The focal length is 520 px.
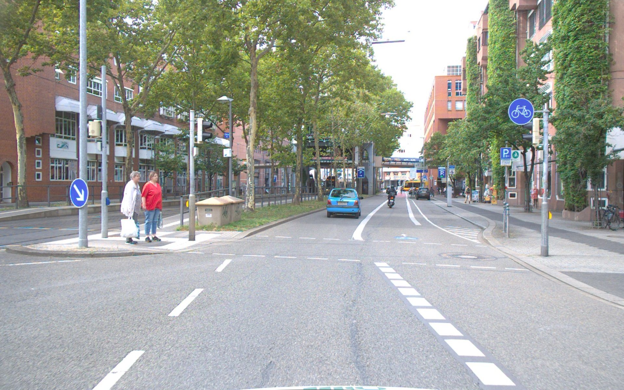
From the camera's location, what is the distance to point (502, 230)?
18.2m

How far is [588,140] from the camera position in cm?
2090

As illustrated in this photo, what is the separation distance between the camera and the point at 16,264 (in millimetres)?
9639

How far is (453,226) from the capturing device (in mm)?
21060

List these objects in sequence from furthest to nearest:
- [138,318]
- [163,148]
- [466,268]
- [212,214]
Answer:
[163,148] → [212,214] → [466,268] → [138,318]

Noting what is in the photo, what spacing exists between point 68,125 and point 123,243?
43.4 meters

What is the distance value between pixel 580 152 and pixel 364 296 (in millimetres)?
16922

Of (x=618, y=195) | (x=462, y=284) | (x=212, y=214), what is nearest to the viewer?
(x=462, y=284)

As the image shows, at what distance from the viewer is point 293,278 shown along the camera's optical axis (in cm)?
882

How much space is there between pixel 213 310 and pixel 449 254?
743 centimetres

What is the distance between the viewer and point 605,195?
24.4 m

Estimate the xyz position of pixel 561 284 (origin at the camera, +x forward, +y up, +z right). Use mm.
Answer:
(8794, -1488, 4100)

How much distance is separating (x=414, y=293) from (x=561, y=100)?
22334 millimetres

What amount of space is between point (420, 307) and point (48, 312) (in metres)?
4.53

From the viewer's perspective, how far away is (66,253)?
10514 millimetres

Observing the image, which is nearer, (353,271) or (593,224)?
(353,271)

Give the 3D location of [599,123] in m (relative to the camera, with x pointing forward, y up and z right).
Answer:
(19.45, 2.40, 10.48)

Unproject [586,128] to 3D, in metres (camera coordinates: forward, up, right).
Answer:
(20.24, 2.32, 10.38)

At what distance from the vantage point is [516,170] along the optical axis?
43.9m

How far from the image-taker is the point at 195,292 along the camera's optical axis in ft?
24.3

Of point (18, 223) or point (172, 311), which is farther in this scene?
point (18, 223)

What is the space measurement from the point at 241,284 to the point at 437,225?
15.0 metres

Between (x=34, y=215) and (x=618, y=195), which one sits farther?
(x=618, y=195)
